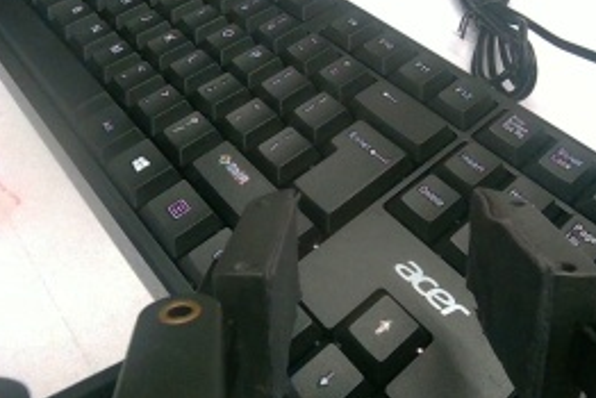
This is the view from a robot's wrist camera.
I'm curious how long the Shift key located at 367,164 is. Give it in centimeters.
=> Approximately 3.6 centimeters.
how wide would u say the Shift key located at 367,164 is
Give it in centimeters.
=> Approximately 2.0 centimeters.
